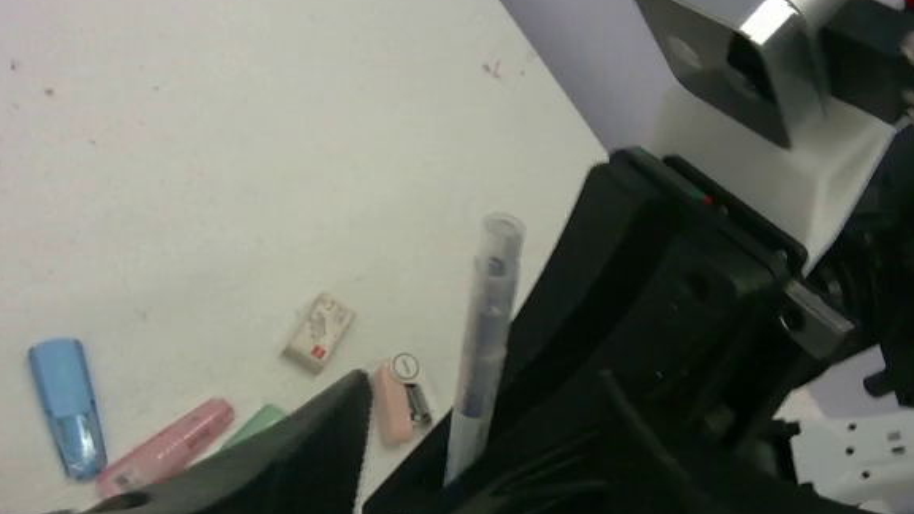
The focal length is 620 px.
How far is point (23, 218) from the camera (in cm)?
39.4
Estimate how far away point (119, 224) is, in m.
0.424
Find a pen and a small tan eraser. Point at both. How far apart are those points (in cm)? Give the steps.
Pen: pixel (464, 437), depth ≈ 16.1 cm
Small tan eraser: pixel (327, 321), depth ≈ 46.0 cm
Offset in the image plane ≈ 12.7 cm
Depth offset = 46.0 − 16.1 = 29.9 cm
Straight-line distance = √(offset in the image plane² + depth offset²) = √(12.7² + 29.9²) = 32.5 cm
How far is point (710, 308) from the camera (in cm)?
13.8
